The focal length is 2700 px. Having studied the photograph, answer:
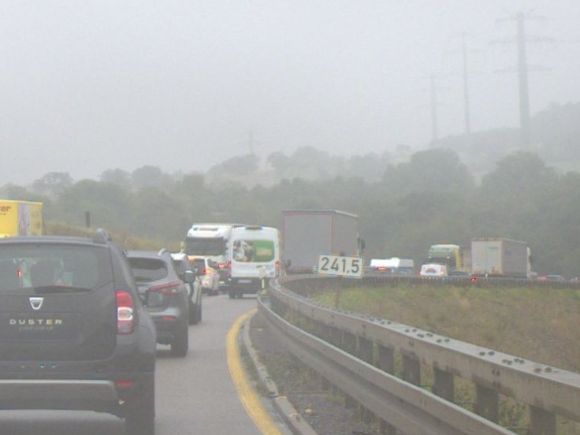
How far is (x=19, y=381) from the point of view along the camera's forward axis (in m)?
20.0

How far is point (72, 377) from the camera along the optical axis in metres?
19.9

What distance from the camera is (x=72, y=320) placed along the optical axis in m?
20.0

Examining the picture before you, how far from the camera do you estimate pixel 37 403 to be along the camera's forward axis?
20067mm

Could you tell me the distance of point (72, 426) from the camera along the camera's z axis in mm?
19999
